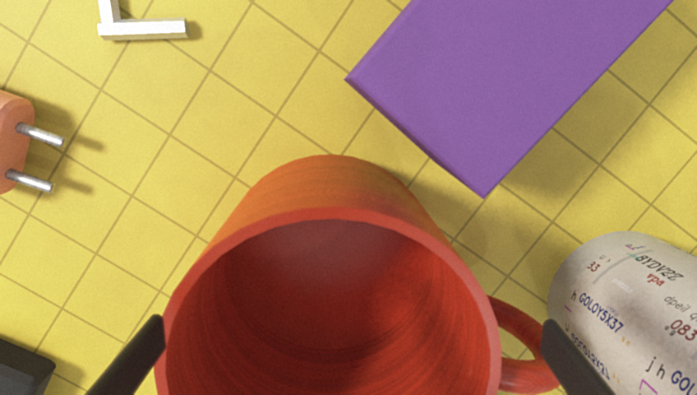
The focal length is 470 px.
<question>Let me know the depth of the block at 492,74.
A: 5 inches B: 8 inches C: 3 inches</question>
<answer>A</answer>
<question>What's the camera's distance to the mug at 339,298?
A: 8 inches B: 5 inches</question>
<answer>A</answer>
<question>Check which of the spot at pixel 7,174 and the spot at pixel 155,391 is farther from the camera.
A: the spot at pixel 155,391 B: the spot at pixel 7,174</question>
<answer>A</answer>
